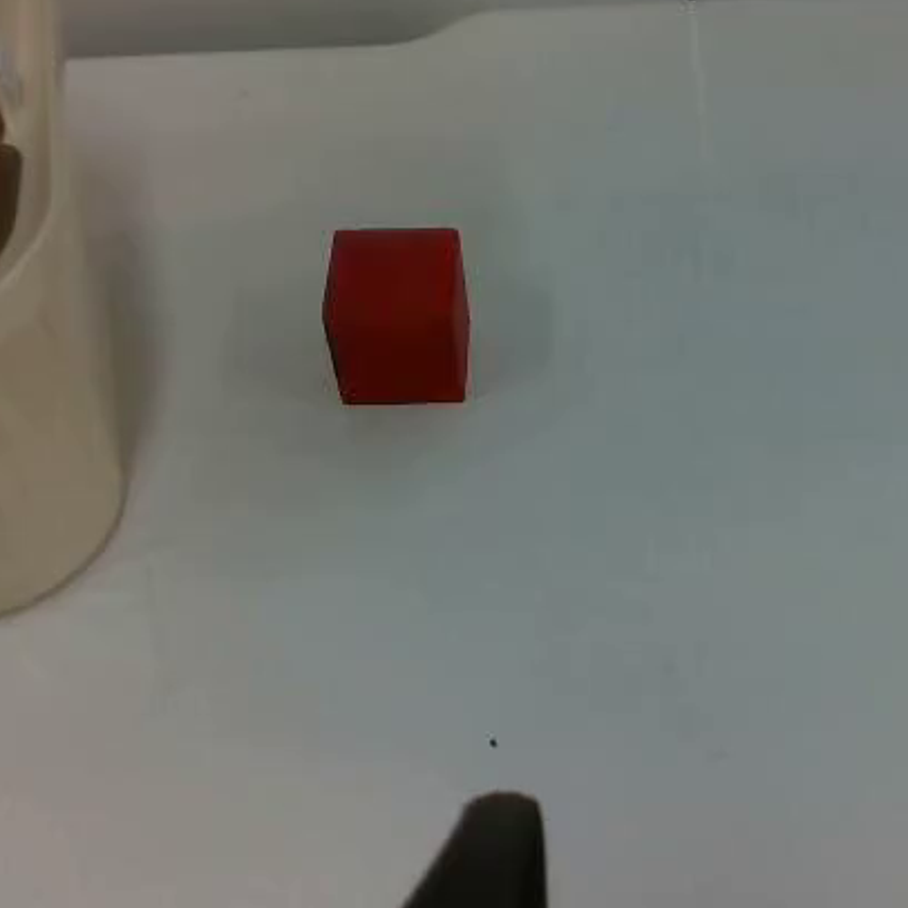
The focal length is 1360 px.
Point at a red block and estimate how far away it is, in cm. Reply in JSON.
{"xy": [394, 303], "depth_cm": 47.9}
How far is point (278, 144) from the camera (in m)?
0.65
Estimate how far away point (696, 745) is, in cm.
41.6
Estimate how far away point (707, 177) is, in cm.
62.0
